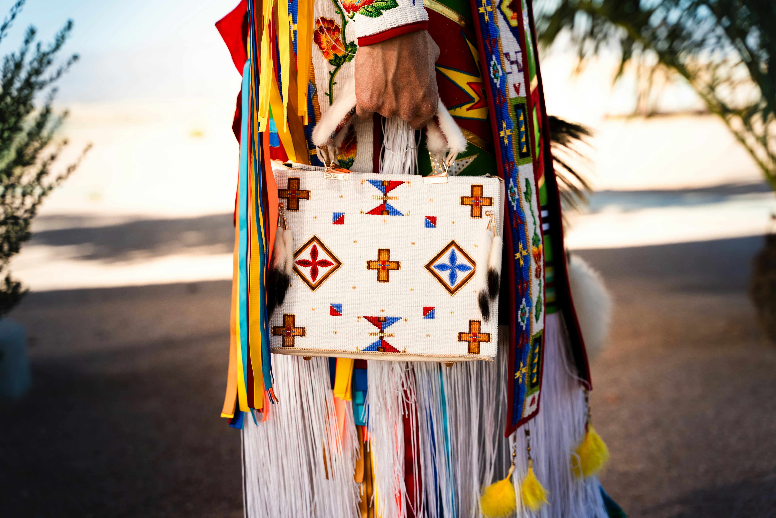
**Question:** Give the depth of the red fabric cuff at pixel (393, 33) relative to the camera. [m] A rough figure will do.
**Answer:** 0.71m

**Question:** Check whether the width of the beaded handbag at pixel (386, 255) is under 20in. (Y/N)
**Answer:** Y

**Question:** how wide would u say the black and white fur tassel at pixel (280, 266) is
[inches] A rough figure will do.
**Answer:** 1in

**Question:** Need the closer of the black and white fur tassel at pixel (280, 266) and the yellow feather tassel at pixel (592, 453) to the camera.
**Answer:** the black and white fur tassel

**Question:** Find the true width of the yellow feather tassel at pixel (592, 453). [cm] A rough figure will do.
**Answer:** 4cm

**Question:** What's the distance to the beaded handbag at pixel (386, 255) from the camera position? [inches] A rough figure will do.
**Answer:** 30in

